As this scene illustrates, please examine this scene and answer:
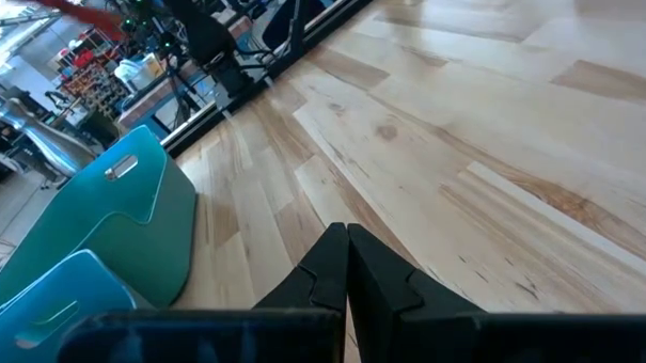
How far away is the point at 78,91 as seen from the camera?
425.9 cm

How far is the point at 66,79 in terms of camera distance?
417.8cm

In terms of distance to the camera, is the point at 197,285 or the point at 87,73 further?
the point at 87,73

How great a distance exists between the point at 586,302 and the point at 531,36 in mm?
280

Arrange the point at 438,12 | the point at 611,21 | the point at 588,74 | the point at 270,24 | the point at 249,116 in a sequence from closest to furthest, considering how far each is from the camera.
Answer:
the point at 588,74
the point at 611,21
the point at 438,12
the point at 249,116
the point at 270,24

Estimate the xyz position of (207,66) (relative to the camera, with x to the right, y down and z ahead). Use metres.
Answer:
(-0.224, -0.223, 0.669)

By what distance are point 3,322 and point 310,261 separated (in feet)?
1.15

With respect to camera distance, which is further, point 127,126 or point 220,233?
point 127,126

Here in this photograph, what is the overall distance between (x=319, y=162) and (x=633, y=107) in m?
0.28

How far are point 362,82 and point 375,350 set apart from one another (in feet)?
1.48

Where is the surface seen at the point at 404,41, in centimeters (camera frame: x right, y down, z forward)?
(11.8, -20.4, 50.4)

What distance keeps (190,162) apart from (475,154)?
21.03 inches

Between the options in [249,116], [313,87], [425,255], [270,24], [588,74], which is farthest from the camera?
[270,24]

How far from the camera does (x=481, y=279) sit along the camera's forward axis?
21.6 centimetres

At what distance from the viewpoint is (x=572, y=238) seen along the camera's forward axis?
0.20m

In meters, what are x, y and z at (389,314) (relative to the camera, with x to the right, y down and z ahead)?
(0.012, 0.024, 0.063)

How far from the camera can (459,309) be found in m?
0.06

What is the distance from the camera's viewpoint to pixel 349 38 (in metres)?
0.64

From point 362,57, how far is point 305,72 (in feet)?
0.44

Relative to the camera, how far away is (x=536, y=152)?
0.838ft

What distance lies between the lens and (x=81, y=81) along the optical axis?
4.24 metres

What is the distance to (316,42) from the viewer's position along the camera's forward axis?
0.72 meters

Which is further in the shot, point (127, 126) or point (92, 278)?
point (127, 126)
